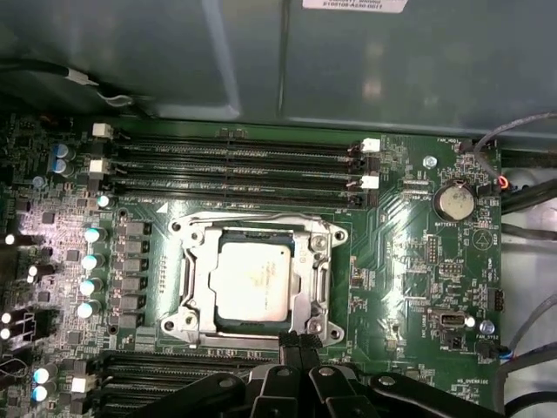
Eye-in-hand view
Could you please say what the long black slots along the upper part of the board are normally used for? Holding memory modules
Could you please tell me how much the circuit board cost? Can't tell from the photo
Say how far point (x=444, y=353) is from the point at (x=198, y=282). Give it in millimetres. 147 mm
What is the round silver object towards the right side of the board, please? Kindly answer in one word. Battery
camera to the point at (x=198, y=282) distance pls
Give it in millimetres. 193 mm
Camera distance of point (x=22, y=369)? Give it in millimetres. 193 mm
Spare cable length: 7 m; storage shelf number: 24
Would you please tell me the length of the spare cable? The spare cable is 7 m long.
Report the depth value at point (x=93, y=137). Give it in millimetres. 205 mm
